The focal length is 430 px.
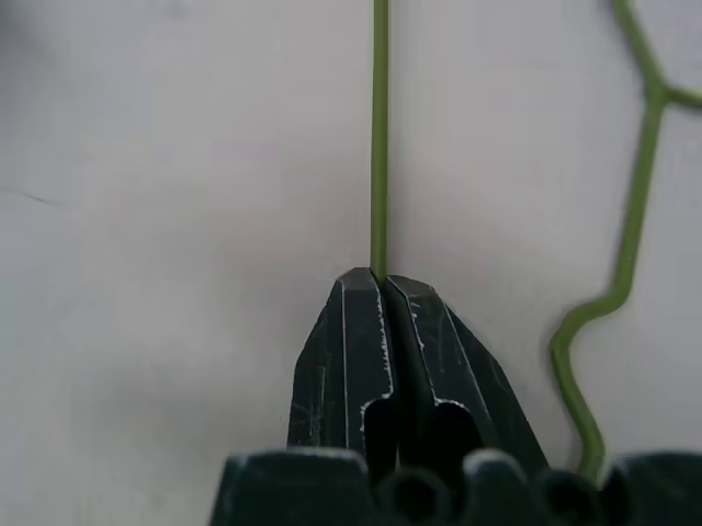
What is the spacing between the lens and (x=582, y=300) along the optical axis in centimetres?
10.1

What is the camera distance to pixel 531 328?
100 mm

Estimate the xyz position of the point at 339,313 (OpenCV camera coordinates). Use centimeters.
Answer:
(-0.1, 0.8, 7.1)

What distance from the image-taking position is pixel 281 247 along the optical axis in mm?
105

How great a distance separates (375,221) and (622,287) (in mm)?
60

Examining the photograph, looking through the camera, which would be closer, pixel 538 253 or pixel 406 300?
pixel 406 300

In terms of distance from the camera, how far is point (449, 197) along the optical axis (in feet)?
0.35

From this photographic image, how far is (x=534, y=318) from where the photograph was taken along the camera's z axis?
0.10 metres

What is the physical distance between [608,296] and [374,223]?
57 mm

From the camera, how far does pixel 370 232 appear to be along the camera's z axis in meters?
0.10

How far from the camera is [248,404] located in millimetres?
97

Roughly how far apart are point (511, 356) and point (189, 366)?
0.07 metres

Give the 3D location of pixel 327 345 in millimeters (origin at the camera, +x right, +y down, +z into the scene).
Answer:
(-3, 13, 67)

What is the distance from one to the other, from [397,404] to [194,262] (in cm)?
6.4

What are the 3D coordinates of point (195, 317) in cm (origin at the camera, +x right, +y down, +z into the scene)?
(-3.5, 1.3, 10.1)

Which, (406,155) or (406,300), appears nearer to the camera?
(406,300)

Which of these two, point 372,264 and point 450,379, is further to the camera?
point 372,264

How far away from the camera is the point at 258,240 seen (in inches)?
4.15

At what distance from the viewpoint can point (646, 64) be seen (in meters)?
0.12
